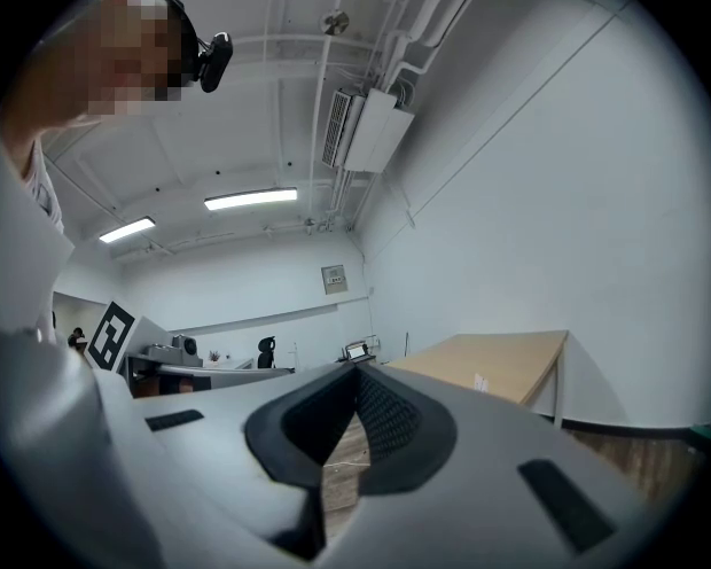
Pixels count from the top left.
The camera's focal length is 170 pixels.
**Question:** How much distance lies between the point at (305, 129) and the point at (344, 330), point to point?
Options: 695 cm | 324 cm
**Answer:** 324 cm

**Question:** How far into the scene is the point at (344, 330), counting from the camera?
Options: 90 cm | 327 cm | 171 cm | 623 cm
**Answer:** 327 cm

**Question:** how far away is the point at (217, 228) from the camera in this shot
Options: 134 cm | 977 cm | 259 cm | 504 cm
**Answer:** 259 cm

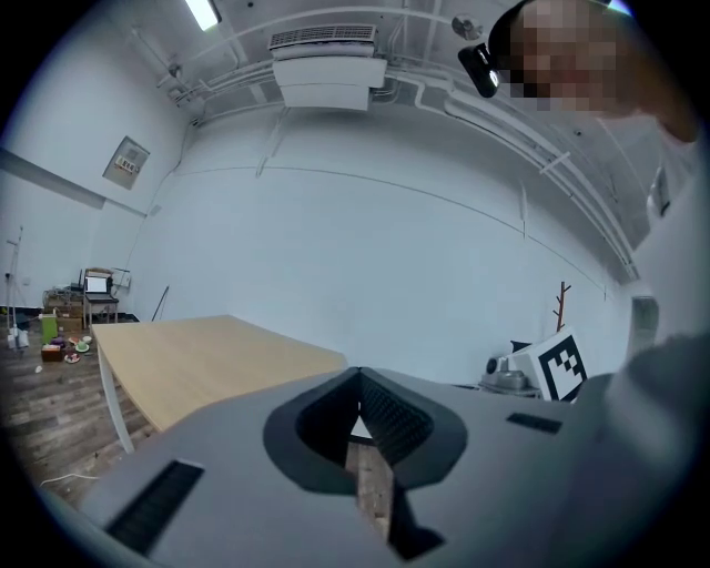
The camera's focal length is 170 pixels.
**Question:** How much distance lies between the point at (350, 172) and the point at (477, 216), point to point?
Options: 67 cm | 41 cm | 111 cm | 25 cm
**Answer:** 111 cm

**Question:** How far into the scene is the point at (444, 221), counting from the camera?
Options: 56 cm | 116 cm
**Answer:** 116 cm

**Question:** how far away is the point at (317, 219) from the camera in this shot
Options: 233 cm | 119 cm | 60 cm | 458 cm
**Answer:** 119 cm

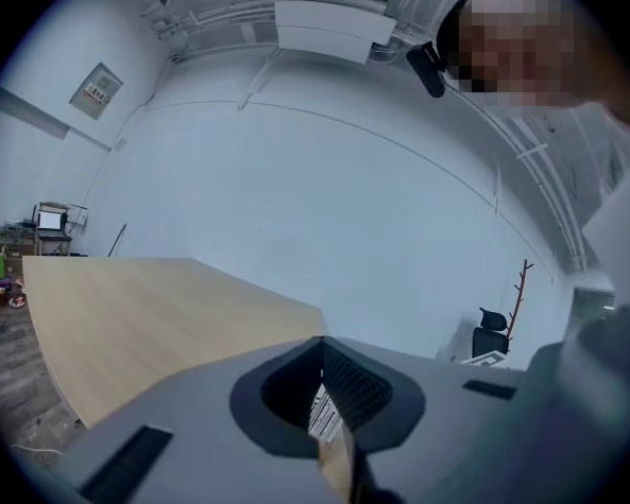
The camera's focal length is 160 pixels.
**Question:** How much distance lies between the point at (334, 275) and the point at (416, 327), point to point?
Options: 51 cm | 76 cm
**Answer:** 76 cm

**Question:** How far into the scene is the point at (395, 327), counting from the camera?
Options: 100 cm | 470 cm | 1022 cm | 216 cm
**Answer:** 100 cm

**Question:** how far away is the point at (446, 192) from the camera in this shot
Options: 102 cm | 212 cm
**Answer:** 102 cm

